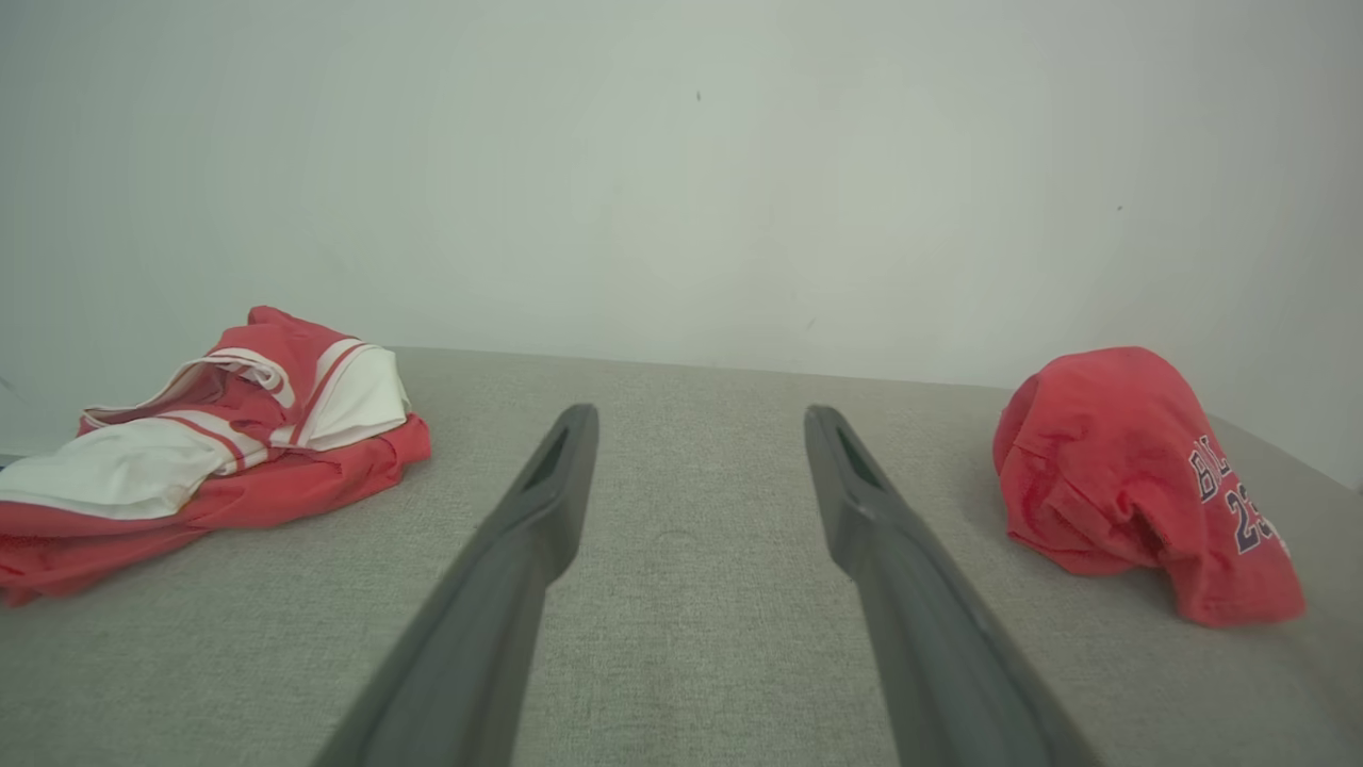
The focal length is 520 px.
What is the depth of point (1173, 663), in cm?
24.9
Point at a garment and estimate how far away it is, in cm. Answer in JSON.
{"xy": [1117, 469], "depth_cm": 25.7}
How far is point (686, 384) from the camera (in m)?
0.45
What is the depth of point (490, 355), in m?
0.48
